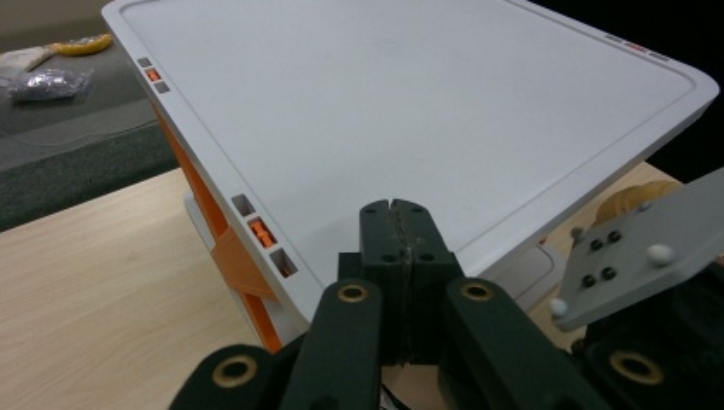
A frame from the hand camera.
[request] Which is closer: the point at (x=396, y=44), the point at (x=548, y=249)?
[reply] The point at (x=396, y=44)
[request] Which is closer: the point at (x=125, y=113), the point at (x=355, y=19)?
[reply] The point at (x=355, y=19)
[request] From this vantage point, how far off is the point at (x=408, y=139)? No need to be exact. Spell it out.
[reply] Fifteen centimetres
[request] Determine whether the point at (x=467, y=109) is positioned at a distance of less than 8 centimetres from the camera.
[reply] No
[request] What's the z-distance of the point at (x=161, y=99) from the camera? No need to be exact. Spell it out.
[reply] Sixteen centimetres
[request] how far between the point at (x=161, y=99) and the point at (x=125, y=113)
No need to be exact. Spell it out.
[reply] One hundred fifty-seven centimetres
